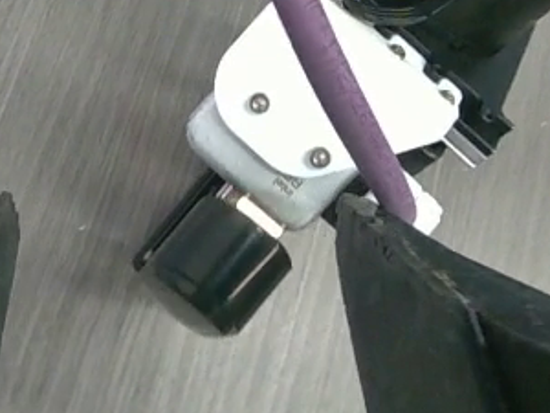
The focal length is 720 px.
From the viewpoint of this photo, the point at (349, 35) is 0.209 m away.
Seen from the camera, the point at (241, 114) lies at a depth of 0.177 m.
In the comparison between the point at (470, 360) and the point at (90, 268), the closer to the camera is the point at (470, 360).
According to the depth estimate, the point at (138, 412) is 0.316 m from the camera.
